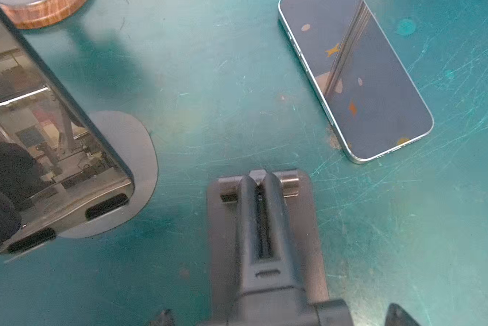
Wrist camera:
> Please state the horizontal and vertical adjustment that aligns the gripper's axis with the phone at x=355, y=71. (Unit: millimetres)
65 mm right, 70 mm up.
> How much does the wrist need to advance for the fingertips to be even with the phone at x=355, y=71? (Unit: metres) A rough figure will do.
0.15 m.
